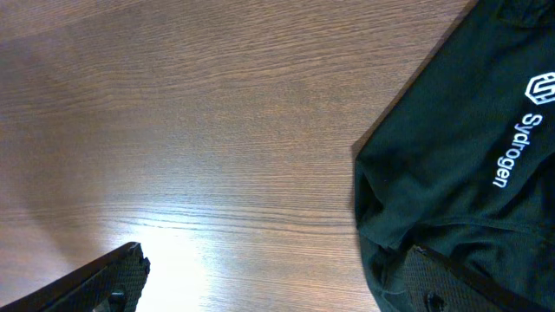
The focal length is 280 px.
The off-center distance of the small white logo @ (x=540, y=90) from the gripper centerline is 0.203 m to the right.
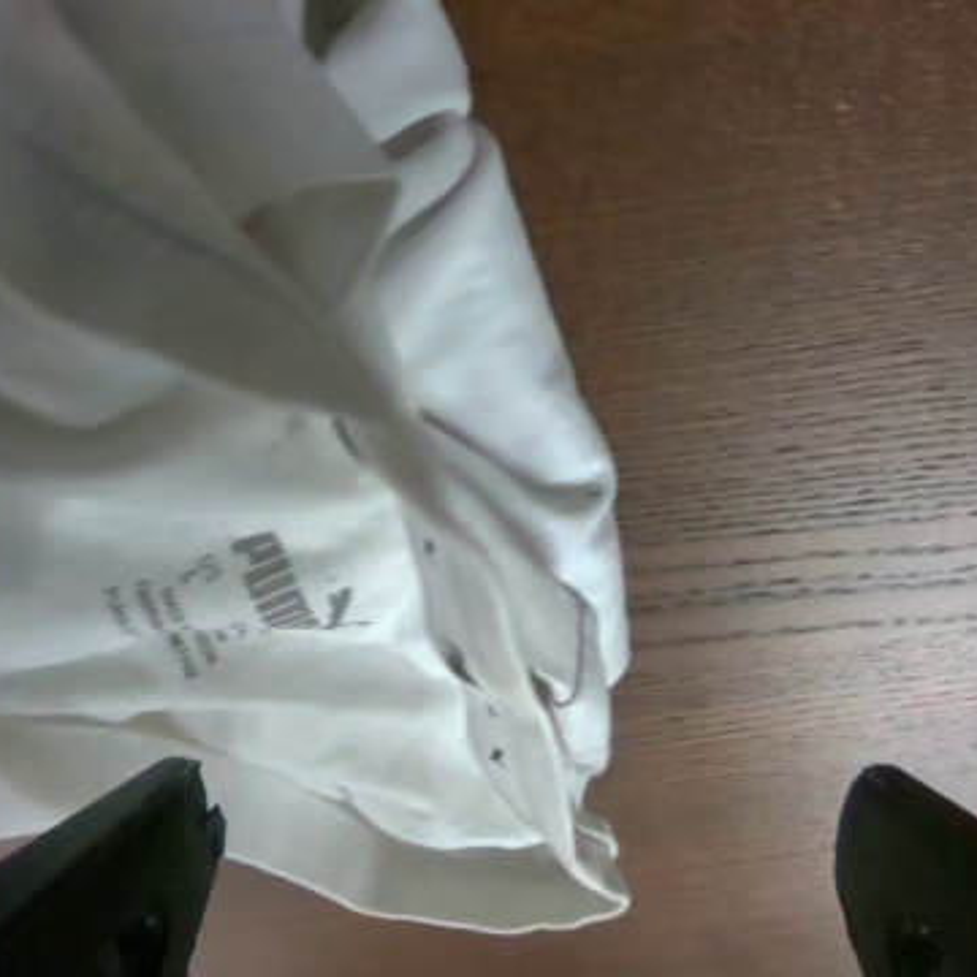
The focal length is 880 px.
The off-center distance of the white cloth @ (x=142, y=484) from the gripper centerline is 0.070 m to the left.
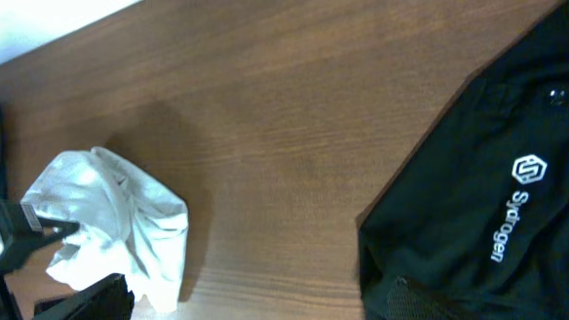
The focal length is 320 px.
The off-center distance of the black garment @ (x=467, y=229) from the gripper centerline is 0.188 m to the right.
